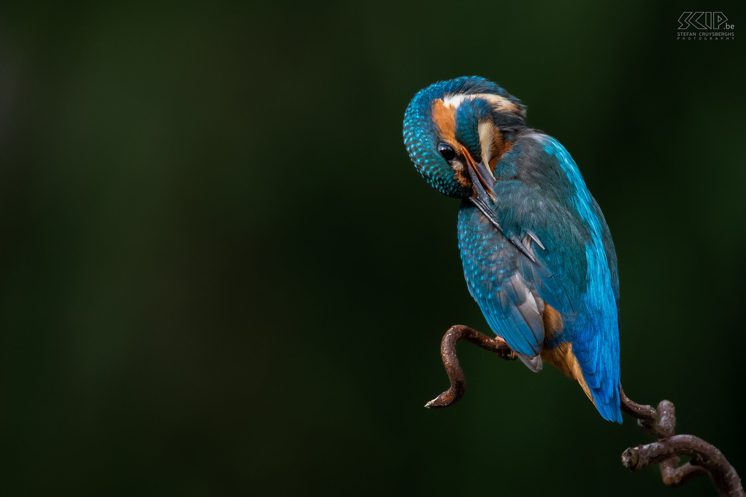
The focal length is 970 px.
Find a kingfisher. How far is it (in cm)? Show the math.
Location: (523, 231)
Opposite edges: (445, 82), (618, 419)
Size in the image = sqrt((618 - 445)^2 + (419 - 82)^2) = 379 px
Physical size ≈ 13.0 cm
Distance from the camera = focal length * physical size / size in the image = 970 * 13.0 / 379 = 33.3 cm
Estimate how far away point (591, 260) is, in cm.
33.0
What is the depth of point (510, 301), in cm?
32.6
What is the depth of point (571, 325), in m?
0.33
